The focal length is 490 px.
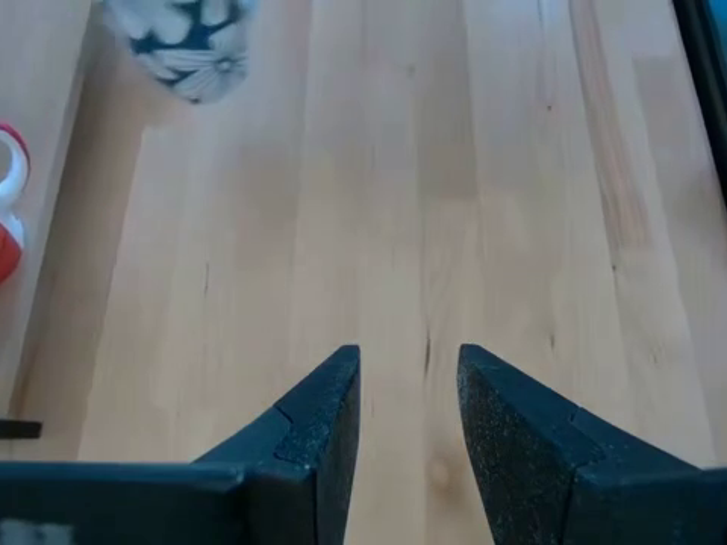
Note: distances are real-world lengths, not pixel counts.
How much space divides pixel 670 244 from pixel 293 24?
0.374 metres

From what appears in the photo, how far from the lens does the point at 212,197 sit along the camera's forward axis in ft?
1.295

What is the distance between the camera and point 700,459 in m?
0.316

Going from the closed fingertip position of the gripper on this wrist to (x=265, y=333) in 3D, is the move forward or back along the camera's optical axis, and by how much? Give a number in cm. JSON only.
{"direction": "forward", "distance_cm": 24.5}

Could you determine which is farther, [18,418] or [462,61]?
[462,61]

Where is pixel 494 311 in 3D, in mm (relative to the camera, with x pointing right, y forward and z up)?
(95, 354, -28)

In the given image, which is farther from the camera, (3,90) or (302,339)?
(3,90)

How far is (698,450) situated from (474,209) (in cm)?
22.3

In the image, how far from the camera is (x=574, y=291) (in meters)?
0.358

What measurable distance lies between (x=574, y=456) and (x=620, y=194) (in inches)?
14.91

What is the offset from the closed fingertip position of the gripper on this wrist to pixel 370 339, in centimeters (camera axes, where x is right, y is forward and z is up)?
(-0.5, 24.0, -2.8)

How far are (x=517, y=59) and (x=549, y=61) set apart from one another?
28mm

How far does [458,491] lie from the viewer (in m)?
0.313

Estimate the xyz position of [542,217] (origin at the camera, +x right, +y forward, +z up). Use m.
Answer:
(0.139, 0.380, 0.043)

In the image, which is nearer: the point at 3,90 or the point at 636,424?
the point at 636,424

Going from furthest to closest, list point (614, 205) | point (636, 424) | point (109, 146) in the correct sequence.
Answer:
point (109, 146) → point (614, 205) → point (636, 424)

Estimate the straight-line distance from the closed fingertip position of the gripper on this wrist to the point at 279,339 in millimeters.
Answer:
254

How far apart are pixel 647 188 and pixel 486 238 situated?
13.7 cm

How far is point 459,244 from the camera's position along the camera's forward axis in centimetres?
37.3

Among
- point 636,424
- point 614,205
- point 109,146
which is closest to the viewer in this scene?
point 636,424

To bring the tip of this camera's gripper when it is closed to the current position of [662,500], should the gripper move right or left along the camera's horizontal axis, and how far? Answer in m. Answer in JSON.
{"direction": "right", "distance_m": 0.017}

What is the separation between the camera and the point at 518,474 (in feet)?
0.242

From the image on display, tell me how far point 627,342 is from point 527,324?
0.070 meters

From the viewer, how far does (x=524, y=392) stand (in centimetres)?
8.0

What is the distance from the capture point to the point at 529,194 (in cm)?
38.7

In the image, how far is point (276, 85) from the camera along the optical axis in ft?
1.417

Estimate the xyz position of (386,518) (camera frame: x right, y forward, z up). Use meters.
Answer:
(0.015, 0.309, -0.156)
